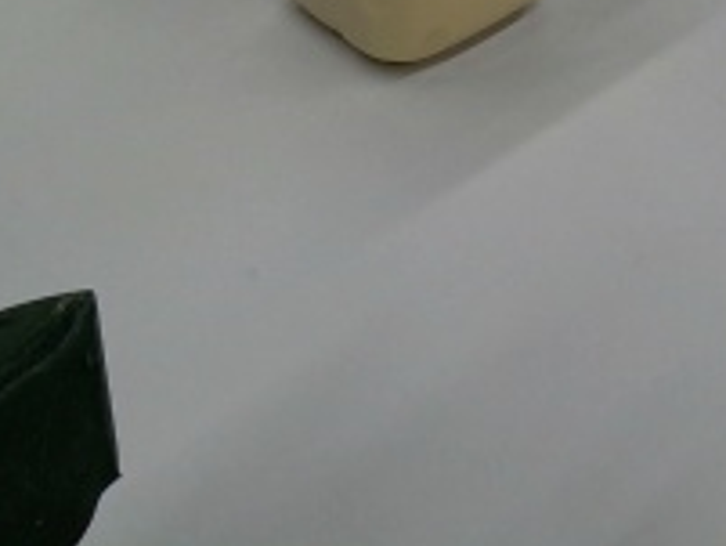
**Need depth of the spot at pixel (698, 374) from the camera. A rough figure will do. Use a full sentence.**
The distance from the camera to the spot at pixel (698, 374) is 193 mm.

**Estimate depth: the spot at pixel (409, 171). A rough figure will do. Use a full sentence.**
The range from the camera to the spot at pixel (409, 171) is 247 mm.

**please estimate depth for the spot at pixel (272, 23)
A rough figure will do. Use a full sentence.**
The range from the camera to the spot at pixel (272, 23) is 302 mm.

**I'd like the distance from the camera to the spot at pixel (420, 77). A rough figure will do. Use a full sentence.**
Looking through the camera, the spot at pixel (420, 77) is about 274 mm away.

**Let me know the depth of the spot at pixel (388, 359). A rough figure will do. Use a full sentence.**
In this image, the depth of the spot at pixel (388, 359) is roughly 205 mm.

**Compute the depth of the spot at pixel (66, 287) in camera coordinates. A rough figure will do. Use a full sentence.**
The spot at pixel (66, 287) has a depth from the camera of 231 mm.

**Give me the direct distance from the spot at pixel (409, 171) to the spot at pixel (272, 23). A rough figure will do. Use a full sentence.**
In the real scene, the spot at pixel (409, 171) and the spot at pixel (272, 23) are separated by 95 mm, point to point.

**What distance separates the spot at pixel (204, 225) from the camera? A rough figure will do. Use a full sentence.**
The camera is separated from the spot at pixel (204, 225) by 241 mm.

